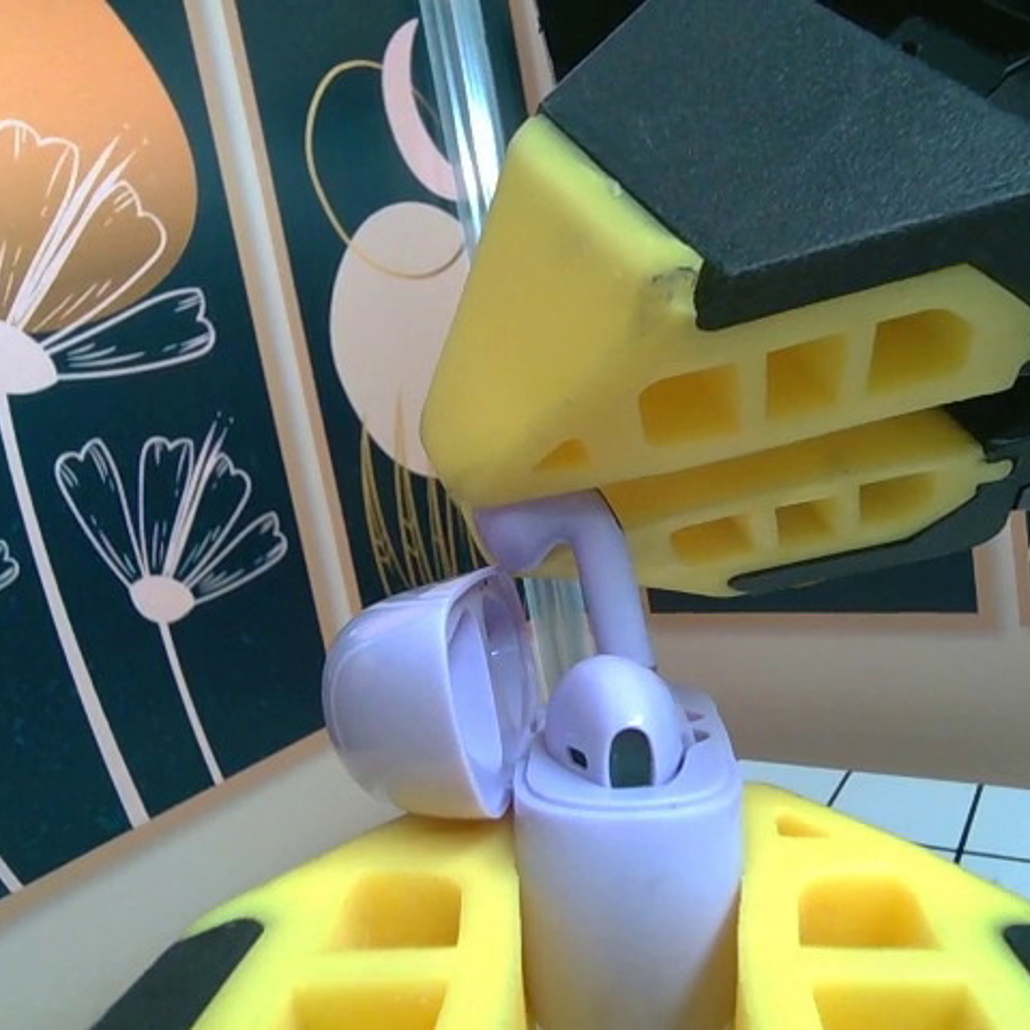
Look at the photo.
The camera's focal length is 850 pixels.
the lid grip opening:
2.0 centimeters
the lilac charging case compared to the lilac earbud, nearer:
the lilac charging case
